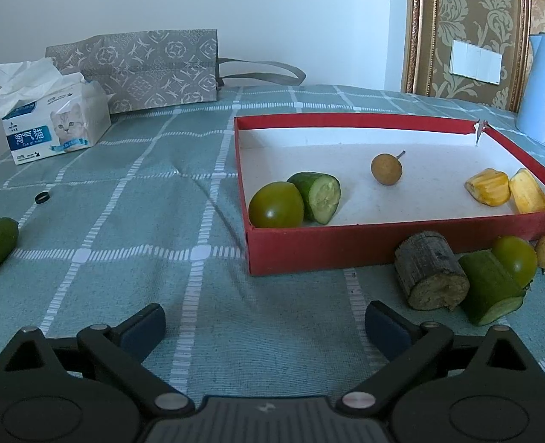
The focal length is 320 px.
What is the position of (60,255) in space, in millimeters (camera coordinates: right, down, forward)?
(-151, 23, 191)

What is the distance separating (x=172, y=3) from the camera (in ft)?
1.960

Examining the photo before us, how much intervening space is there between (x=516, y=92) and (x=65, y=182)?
3.401 feet

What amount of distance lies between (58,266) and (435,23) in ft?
2.683

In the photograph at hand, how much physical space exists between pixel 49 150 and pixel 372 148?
0.393 meters

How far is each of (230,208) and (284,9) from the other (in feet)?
2.074

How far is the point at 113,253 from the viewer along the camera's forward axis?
19.4cm

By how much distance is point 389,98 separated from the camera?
21.40 inches

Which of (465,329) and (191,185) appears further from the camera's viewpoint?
(191,185)

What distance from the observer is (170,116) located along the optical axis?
43.2 cm

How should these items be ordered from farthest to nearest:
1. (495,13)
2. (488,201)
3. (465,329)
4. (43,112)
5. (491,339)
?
(495,13) > (43,112) > (488,201) > (465,329) > (491,339)

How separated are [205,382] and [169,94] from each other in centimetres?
42.6

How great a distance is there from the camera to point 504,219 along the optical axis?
175 mm

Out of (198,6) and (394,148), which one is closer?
(394,148)

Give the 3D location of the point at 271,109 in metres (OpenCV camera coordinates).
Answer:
(-0.001, -0.161, 0.440)

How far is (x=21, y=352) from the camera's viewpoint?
0.220ft

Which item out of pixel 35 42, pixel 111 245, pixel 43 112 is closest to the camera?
pixel 111 245

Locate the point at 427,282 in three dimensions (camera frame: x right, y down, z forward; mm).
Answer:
(77, 29, 142)

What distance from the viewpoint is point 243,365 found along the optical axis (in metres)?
0.133

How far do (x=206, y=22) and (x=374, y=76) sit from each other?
17.18 inches

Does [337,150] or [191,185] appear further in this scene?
[337,150]

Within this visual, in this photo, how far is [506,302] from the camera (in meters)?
0.129

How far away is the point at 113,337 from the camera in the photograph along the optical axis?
0.094 meters
